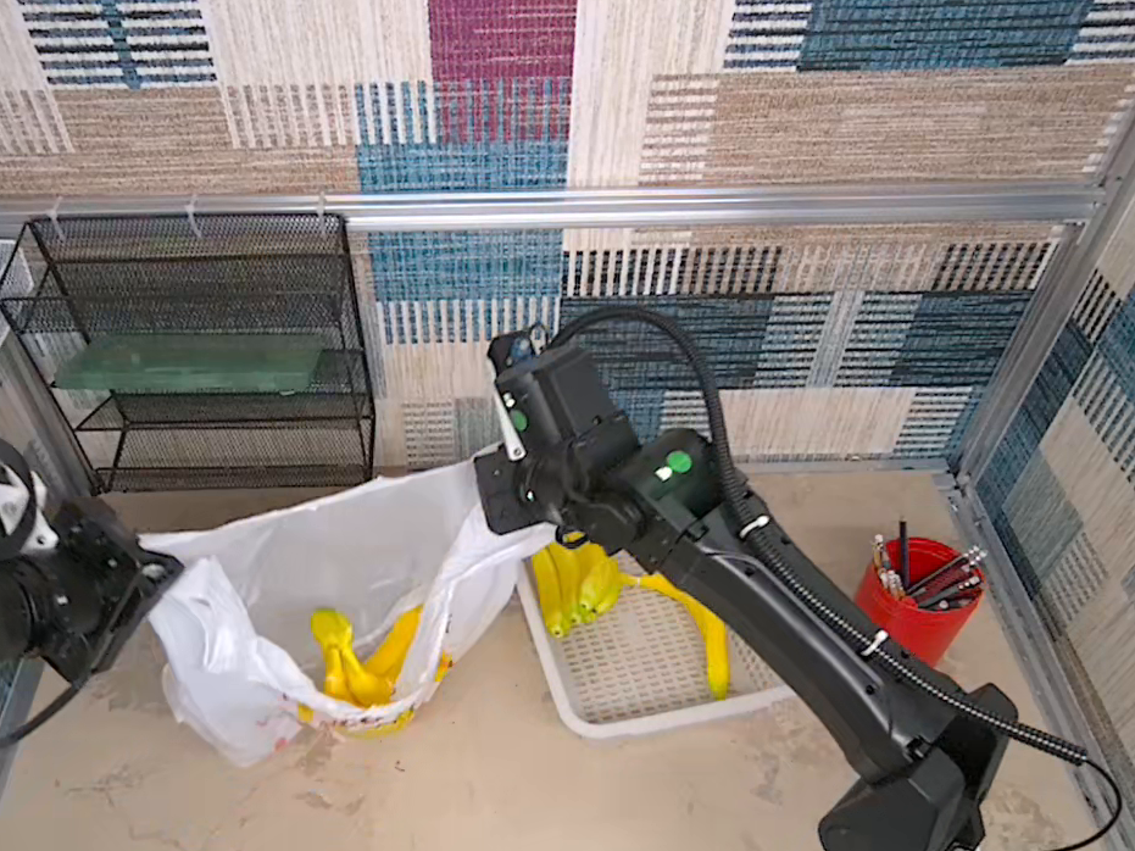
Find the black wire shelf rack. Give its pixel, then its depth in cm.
(238, 339), 110.1 cm
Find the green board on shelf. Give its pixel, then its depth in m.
(104, 362), 1.005 m
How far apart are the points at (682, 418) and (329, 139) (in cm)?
55.9
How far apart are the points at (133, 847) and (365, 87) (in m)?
0.77
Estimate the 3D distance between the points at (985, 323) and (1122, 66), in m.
0.30
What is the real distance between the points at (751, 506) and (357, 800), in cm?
55.5
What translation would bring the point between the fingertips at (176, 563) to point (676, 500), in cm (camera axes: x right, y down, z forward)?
33.4, -3.8, -9.9
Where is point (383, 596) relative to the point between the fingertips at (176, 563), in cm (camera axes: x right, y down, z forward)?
10.3, 3.7, 36.9
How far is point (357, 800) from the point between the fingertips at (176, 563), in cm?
38.5
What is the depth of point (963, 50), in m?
0.86
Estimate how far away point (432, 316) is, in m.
1.09
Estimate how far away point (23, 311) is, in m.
0.93
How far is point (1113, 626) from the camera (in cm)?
100.1
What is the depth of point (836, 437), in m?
1.25
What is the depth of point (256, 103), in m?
0.88
